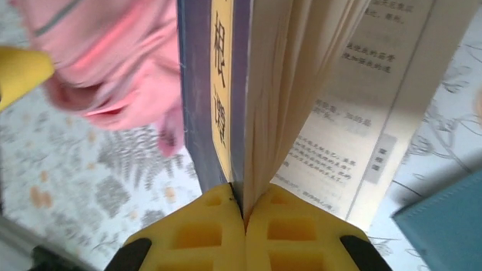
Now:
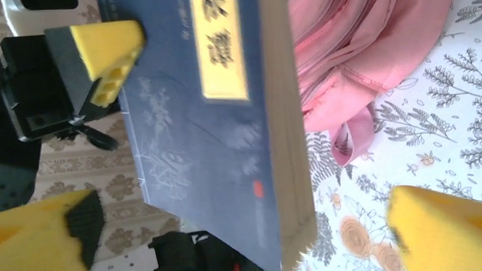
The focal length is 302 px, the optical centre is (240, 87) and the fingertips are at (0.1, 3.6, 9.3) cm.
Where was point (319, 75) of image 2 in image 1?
[130, 64]
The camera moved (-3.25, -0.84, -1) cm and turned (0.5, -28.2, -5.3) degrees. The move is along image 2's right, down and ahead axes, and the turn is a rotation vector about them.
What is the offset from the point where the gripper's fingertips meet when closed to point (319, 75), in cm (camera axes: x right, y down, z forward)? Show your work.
In image 1: (130, 64)
Lens distortion: small
With the camera's turn undone = (130, 64) rotated by (-0.5, 28.2, 5.3) degrees = (286, 65)
Disparity in x = 286 - 319 = -33 px
Pixels from centre = 286 - 240 = 46 px
Depth = (focal length * move right - pixels from centre * move ahead) / disparity = (302 * (-3.25) - 46 * (-1)) / (-33) = (-981.5 - (-46)) / (-33) = -935.5 / (-33) = 28.3 cm
Right of the camera = (x - centre x) * depth / focal length = (319 - 240) * 28.3 / 302 = 7.4 cm
Down from the camera = (y - centre y) * depth / focal length = (75 - 87) * 28.3 / 302 = -1.1 cm
From the fingertips = (right, down, depth) - fingertips = (7.4, -1.1, 28.3) - (0.1, 3.6, 9.3) = (7.3, -4.7, 19.0) cm
Between the fingers? no
